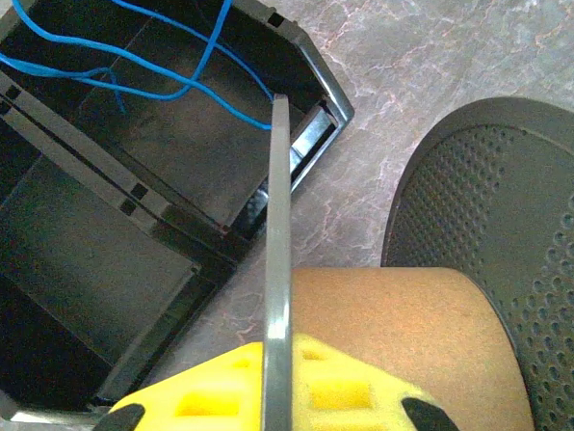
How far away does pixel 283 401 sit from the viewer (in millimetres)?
61

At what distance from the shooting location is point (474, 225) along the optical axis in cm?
12.9

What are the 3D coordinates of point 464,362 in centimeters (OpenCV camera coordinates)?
(5.0, 4.1, 10.7)

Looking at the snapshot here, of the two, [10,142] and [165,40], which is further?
[165,40]

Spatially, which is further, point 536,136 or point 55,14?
point 55,14

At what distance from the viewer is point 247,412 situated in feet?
0.20

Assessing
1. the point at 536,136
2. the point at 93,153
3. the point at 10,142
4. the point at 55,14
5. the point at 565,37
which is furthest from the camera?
the point at 565,37

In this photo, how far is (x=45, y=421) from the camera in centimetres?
19.2

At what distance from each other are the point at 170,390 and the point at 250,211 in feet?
0.53

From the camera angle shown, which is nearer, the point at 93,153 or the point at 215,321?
the point at 93,153

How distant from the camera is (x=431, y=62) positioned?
10.61 inches

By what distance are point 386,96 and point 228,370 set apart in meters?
0.24

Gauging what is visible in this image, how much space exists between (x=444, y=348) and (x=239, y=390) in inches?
2.67

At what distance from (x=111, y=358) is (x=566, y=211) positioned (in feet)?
0.87

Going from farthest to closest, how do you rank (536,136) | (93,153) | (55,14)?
(55,14), (93,153), (536,136)

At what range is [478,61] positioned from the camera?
268mm

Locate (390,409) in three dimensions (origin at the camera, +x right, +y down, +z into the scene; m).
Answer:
(0.017, 0.032, 0.062)

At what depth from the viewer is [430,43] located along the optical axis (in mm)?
271

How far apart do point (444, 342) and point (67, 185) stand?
264mm

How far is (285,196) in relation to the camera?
3.36 inches

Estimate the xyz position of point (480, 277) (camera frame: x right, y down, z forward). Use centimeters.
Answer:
(6.4, 2.0, 12.6)

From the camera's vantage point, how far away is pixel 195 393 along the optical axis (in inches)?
2.82
